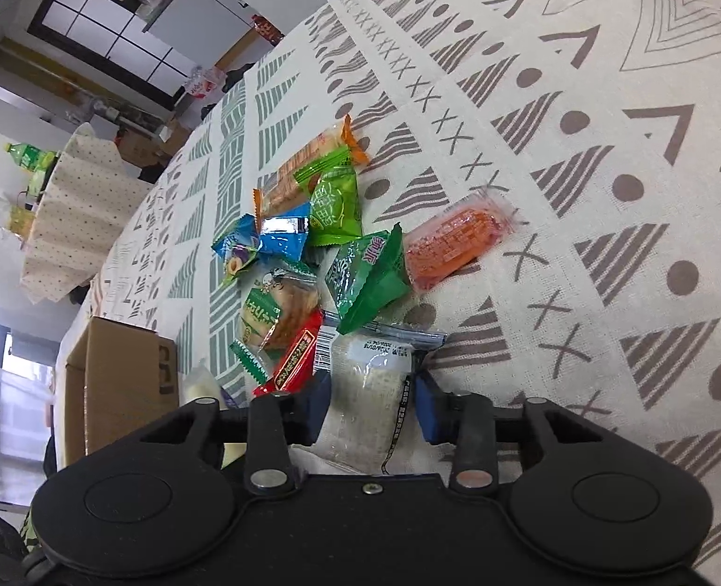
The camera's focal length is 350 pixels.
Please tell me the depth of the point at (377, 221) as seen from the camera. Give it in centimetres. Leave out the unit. 20.2
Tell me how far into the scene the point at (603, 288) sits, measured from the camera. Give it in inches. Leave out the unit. 4.5
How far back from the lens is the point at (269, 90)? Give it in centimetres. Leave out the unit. 36.3
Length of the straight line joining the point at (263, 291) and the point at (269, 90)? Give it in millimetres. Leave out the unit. 292
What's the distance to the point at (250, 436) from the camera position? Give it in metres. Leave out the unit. 0.071
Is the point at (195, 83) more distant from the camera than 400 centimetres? no
